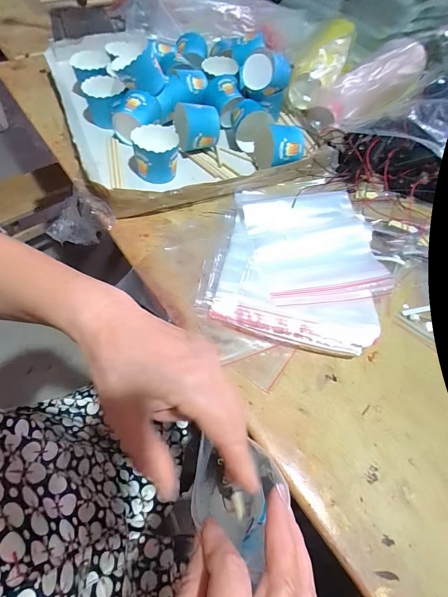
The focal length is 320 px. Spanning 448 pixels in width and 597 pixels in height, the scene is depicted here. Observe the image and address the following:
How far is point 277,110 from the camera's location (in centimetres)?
50.6

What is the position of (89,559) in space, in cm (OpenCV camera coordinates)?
(-10.6, 20.6, 25.5)

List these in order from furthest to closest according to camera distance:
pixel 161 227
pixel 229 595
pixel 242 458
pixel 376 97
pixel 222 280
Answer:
pixel 376 97 → pixel 161 227 → pixel 222 280 → pixel 242 458 → pixel 229 595

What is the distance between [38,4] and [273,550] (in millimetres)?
1054

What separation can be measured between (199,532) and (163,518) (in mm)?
205

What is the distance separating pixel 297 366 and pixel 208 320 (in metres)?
0.095

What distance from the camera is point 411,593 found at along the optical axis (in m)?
0.218

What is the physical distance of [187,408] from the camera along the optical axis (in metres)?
0.195

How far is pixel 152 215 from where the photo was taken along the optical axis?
0.390 metres

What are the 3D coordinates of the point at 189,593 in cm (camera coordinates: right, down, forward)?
(-1.9, 16.5, 18.0)

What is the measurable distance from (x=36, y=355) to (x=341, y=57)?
3.565 feet

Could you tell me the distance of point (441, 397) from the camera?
0.297 metres

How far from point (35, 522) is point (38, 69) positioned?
676mm

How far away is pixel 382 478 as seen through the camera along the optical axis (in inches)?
10.06

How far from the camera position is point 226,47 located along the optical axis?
54.2 cm

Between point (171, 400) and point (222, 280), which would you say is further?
point (222, 280)

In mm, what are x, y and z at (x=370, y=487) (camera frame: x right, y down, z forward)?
(114, 147, 252)

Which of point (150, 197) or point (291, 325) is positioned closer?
point (291, 325)

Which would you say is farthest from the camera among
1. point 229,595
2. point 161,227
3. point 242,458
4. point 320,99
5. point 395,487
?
point 320,99

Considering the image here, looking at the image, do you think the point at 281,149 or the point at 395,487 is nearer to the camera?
the point at 395,487

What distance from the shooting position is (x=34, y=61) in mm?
591

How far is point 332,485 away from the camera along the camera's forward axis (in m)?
0.250

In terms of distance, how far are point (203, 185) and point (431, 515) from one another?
379 millimetres
